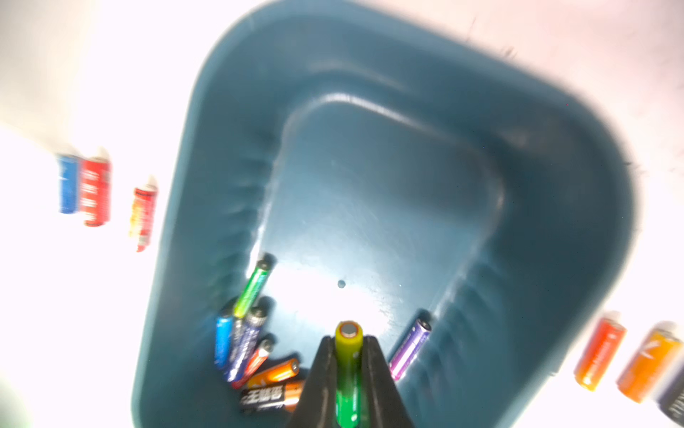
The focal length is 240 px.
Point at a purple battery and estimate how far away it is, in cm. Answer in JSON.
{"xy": [255, 318], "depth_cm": 16.6}
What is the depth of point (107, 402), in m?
0.228
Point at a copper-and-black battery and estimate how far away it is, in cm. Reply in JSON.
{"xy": [279, 396], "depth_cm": 17.1}
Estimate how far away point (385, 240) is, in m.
0.155
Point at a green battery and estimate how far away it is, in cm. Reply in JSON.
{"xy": [260, 275], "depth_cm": 16.4}
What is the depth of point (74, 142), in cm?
17.4
